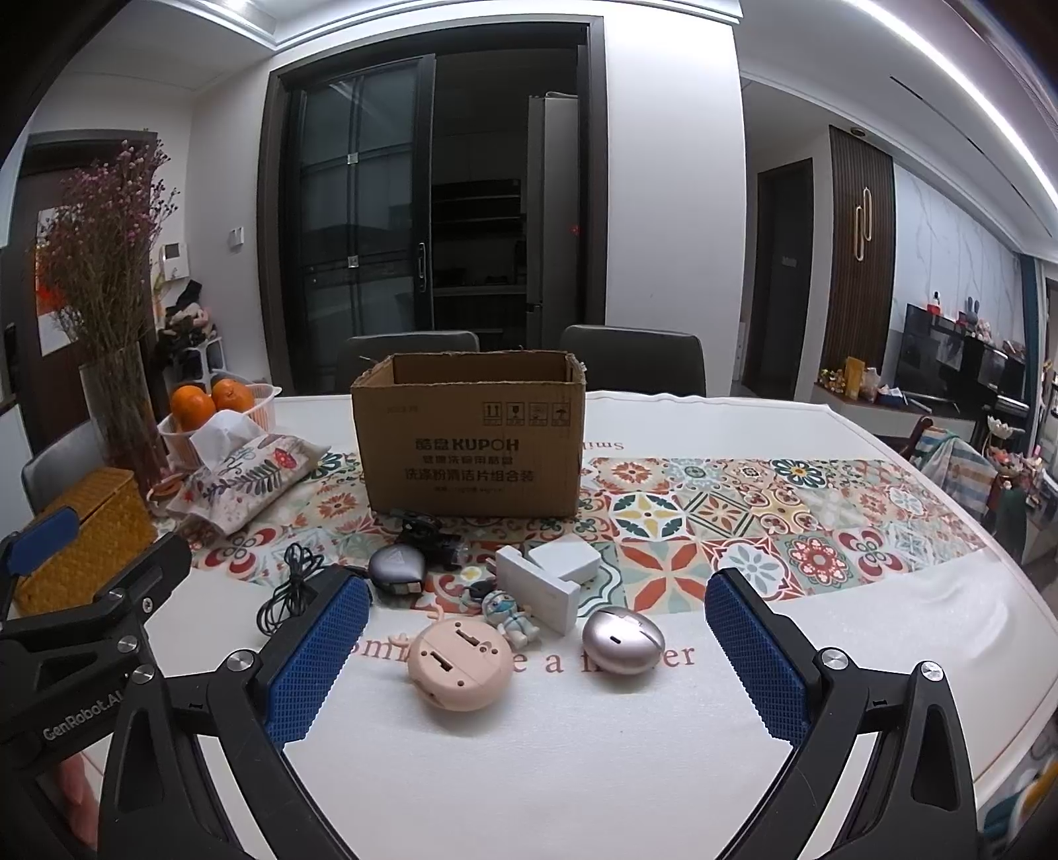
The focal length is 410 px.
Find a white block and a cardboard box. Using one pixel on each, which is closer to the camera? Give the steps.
White block: pixel (570, 559), depth ≈ 34.2 cm
Cardboard box: pixel (464, 434), depth ≈ 37.7 cm
Compare the depths: 34.2 < 37.7
Answer: white block
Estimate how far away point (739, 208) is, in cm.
128.6
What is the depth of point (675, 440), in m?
0.620
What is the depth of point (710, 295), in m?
1.466
